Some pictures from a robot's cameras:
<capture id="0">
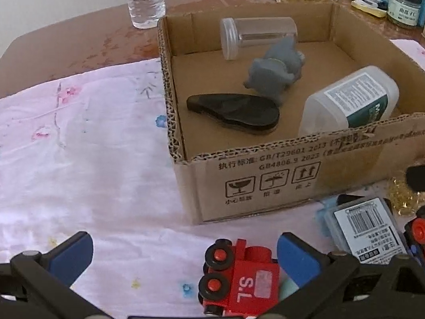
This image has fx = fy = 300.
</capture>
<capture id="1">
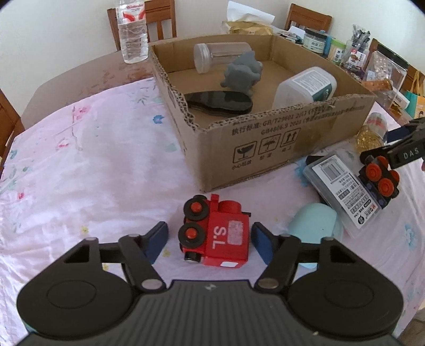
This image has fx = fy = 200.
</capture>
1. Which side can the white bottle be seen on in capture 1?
left
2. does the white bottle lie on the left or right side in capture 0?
right
